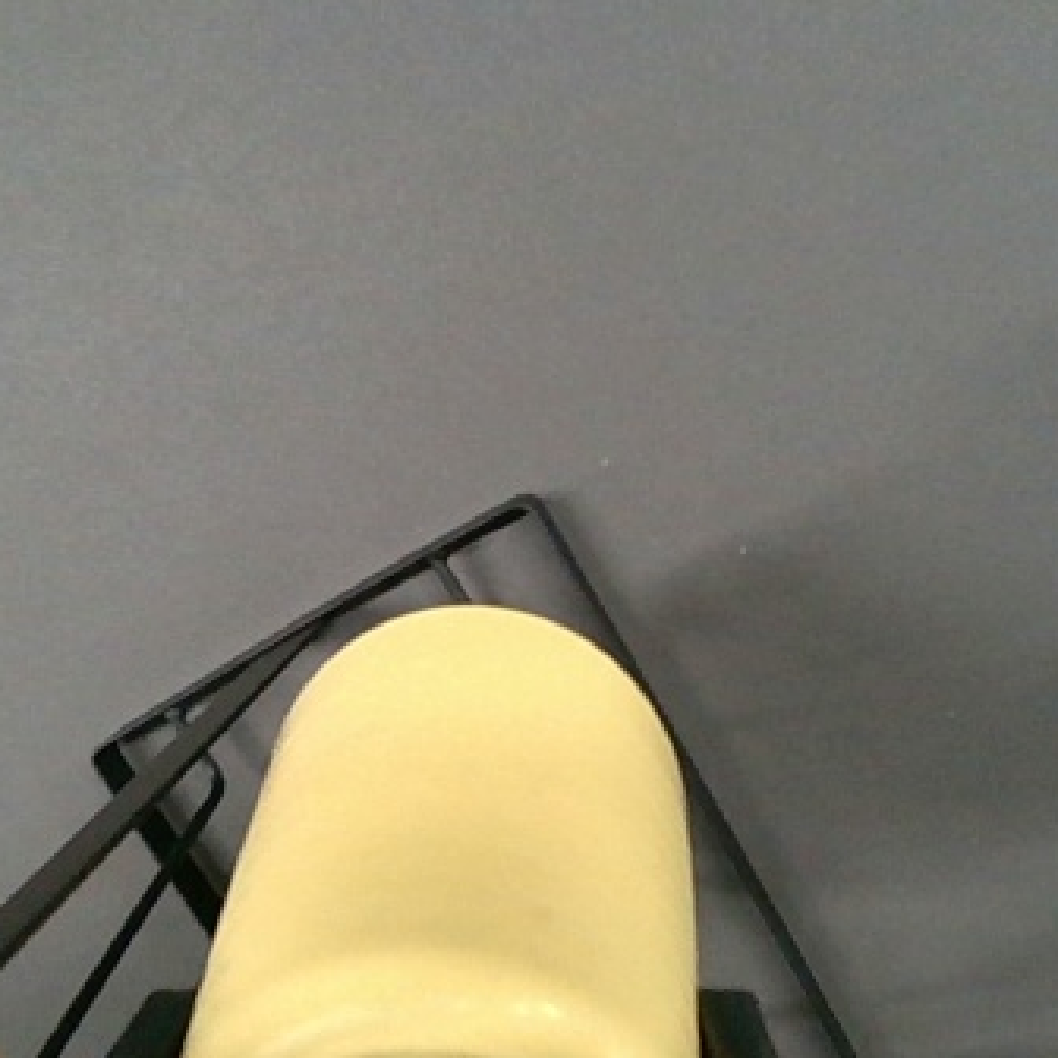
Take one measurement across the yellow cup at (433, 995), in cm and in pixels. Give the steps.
Actual size ≈ 5.5 cm
Edge pixels: (196, 995), (697, 995)
Size in the image = 697 - 196 = 501 px
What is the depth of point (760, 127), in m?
0.263
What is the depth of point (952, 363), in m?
0.271
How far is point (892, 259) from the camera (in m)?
0.267
